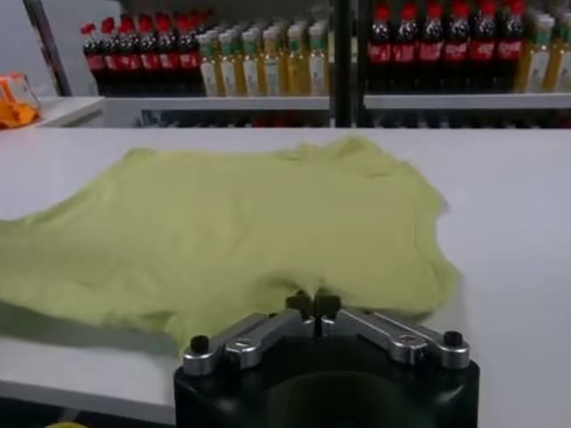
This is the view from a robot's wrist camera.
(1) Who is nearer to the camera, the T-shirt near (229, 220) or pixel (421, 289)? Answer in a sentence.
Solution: The closer one is pixel (421, 289).
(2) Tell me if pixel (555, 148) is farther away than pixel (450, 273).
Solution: yes
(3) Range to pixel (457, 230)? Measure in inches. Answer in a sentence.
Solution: The depth is 17.0 inches.
